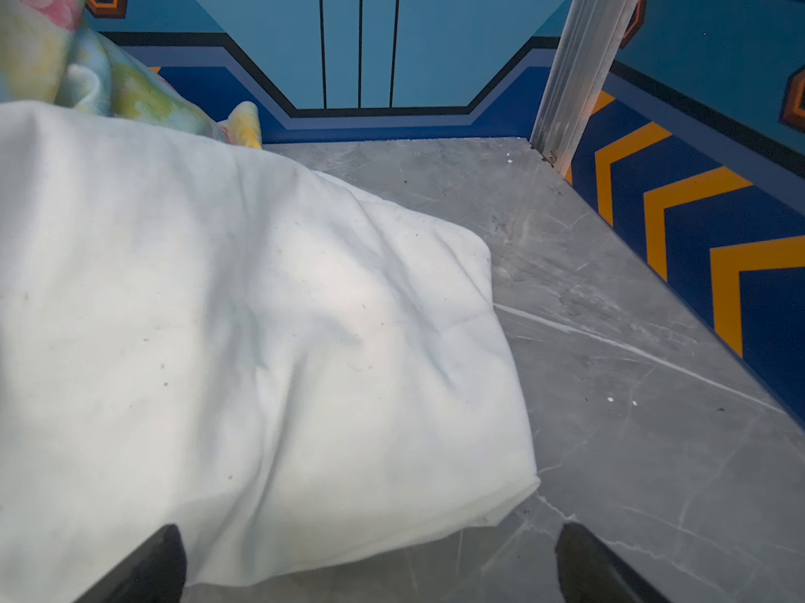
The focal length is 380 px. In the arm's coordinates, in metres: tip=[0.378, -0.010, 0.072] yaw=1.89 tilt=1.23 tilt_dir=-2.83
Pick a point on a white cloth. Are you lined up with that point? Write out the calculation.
White cloth: at (155, 331)
Spot straight below the gripper: (363, 597)
Error right in the image: about -0.064 m
Error up in the image: about 0.049 m
Image right, in the arm's axes = (cos(yaw), sin(yaw)) = (cos(1.89), sin(1.89)) = (-0.314, 0.949)
Image up, in the arm's axes = (-sin(yaw), cos(yaw)) = (-0.949, -0.314)
Move = error right * image right + error up * image up = -0.064 * (-0.314, 0.949) + 0.049 * (-0.949, -0.314) = (-0.026, -0.076) m
Target = tip + move = (0.378, -0.010) + (-0.026, -0.076) = (0.352, -0.086) m
Distance to move = sqrt((-0.026)^2 + (-0.076)^2) = 0.080 m
Lined up (within 0.02 m)? 0.080 >= 0.02, so no
